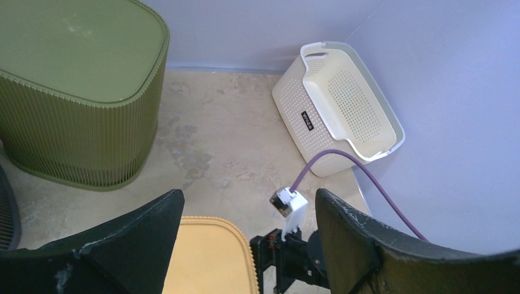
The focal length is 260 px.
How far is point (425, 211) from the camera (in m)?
0.794
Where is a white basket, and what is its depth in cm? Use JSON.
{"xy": [338, 116], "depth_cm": 96.2}
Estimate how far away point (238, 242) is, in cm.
32.6
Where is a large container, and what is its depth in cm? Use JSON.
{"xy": [83, 48], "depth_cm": 32.8}
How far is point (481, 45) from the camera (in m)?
0.634
